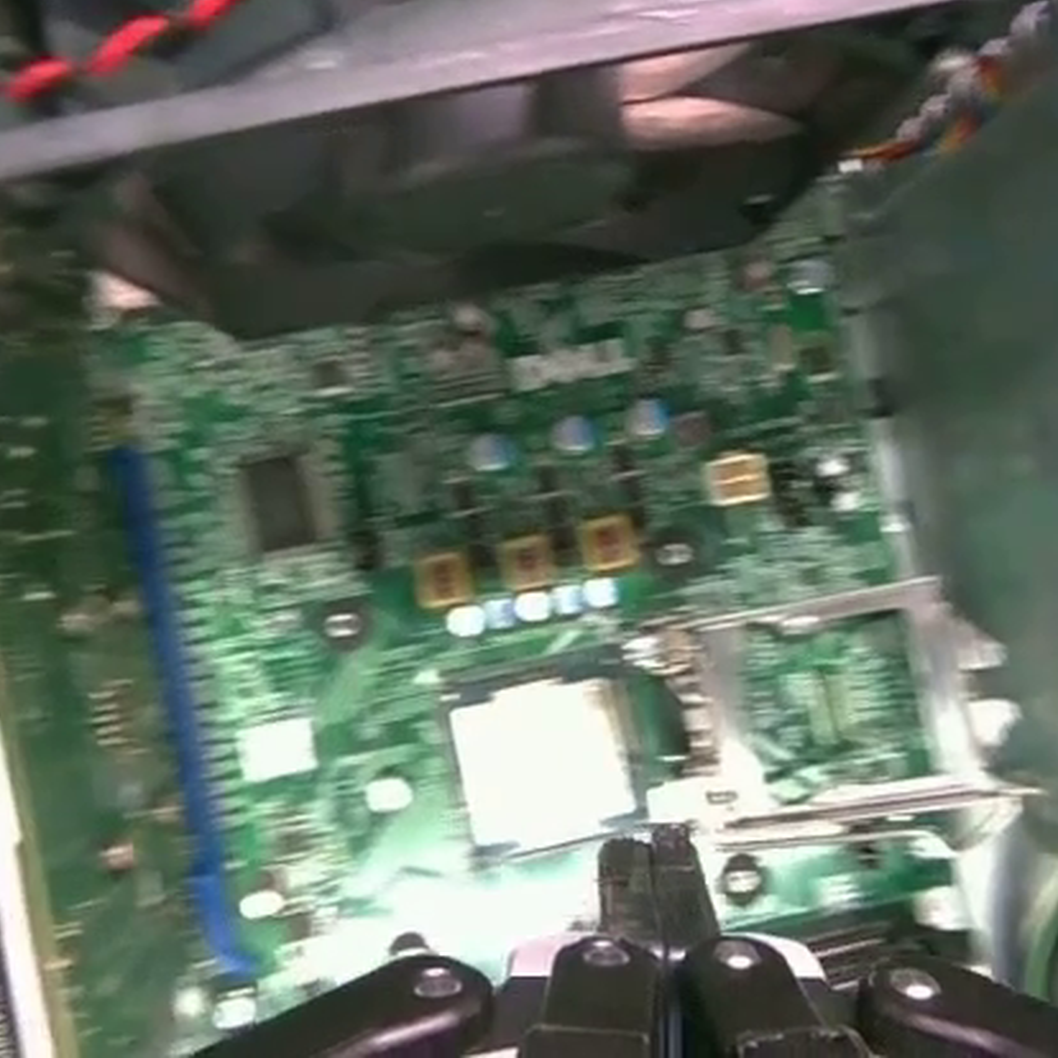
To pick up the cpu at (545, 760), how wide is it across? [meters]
That'd be about 0.036 meters.
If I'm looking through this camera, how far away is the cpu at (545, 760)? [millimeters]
Roughly 222 millimeters.
